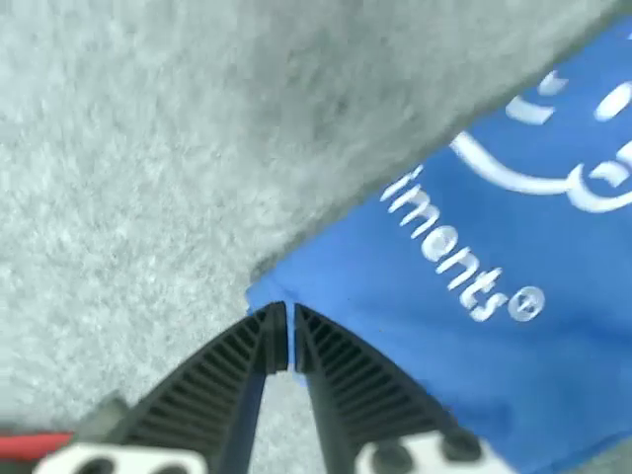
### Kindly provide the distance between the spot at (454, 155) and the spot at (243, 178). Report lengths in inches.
4 in

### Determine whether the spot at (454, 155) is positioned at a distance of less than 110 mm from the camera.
No

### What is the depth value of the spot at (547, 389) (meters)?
0.20 m

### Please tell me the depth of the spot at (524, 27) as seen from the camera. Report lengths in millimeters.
177 mm

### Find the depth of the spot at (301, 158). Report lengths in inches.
8 in

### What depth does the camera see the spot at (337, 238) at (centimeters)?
20 cm

